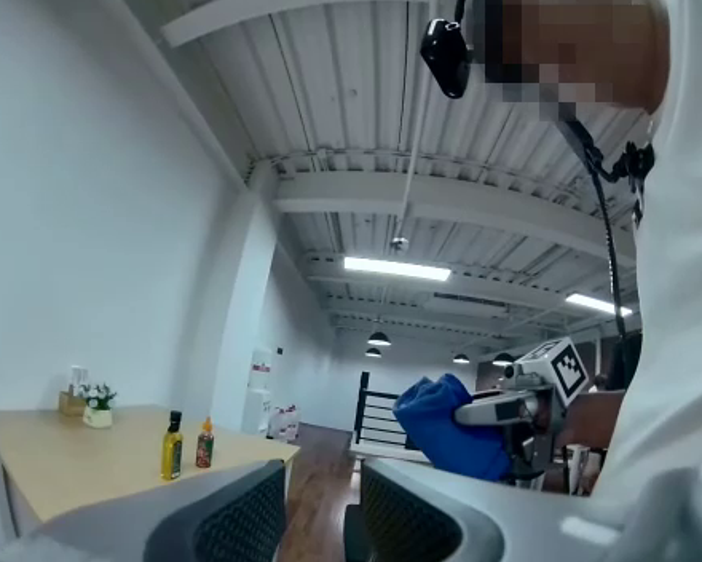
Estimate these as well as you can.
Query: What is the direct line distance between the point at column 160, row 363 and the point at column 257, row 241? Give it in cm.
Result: 125.1 centimetres
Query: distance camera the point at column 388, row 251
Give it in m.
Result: 3.524 metres
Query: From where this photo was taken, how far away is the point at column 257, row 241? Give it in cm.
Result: 200.8 centimetres
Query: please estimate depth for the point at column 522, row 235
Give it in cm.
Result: 266.4 centimetres
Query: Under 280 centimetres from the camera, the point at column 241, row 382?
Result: Yep
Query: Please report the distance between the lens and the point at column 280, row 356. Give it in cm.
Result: 329.2 centimetres
